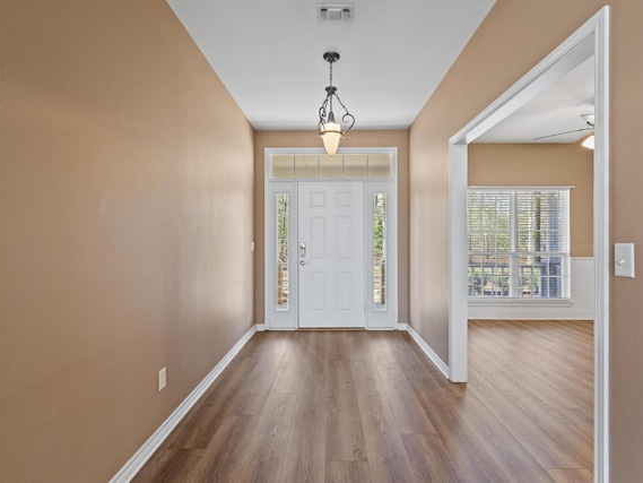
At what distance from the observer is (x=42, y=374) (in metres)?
1.39

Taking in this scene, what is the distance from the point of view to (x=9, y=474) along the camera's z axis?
1.26m

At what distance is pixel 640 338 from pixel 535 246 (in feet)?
16.2

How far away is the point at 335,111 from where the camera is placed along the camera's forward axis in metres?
4.31

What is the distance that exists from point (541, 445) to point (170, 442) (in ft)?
7.24

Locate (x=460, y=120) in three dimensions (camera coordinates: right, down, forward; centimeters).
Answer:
(115, -100, 306)

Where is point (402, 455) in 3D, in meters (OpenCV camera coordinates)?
(0.46, 1.20, 2.10)

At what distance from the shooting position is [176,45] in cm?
257

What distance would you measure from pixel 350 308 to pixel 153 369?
125 inches

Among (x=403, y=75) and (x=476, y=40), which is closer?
(x=476, y=40)

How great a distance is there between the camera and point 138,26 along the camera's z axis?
2.08 meters

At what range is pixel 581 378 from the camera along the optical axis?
322cm

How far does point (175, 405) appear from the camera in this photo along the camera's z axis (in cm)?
252

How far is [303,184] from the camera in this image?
16.7 feet

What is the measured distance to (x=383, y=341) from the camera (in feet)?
14.8

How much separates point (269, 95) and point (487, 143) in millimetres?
3538

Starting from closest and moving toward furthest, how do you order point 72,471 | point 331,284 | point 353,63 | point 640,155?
point 640,155, point 72,471, point 353,63, point 331,284

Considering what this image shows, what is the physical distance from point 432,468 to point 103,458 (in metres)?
1.61

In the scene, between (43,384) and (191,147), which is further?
(191,147)

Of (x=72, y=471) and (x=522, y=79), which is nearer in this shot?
(x=72, y=471)

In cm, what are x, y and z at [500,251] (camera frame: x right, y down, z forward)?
(276, 16, 572)

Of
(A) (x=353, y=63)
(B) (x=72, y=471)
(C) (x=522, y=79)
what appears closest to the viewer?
(B) (x=72, y=471)

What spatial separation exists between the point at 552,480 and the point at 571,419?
0.82 metres
